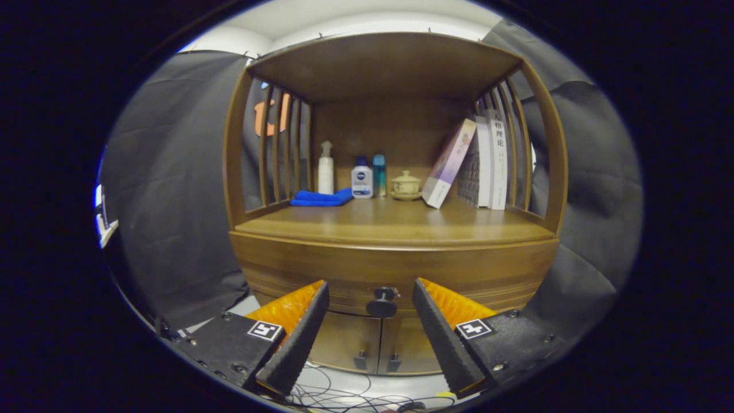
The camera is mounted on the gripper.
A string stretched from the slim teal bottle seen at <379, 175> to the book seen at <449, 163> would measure 21.6 centimeters.
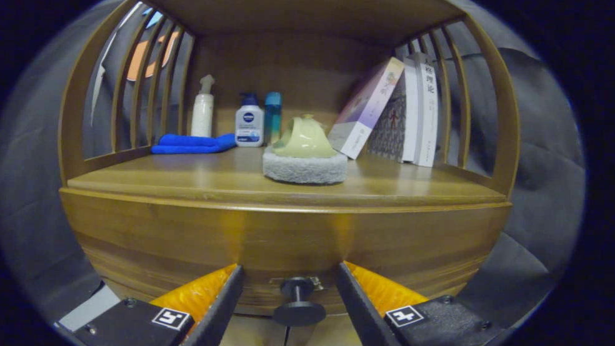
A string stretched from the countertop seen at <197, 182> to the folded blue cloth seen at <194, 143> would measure 21.1 centimeters.
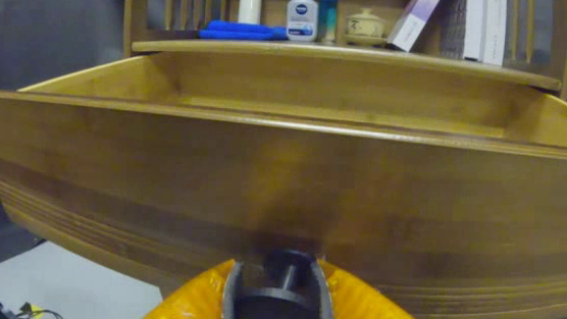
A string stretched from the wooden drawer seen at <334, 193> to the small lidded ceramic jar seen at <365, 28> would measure 51.5 centimeters.
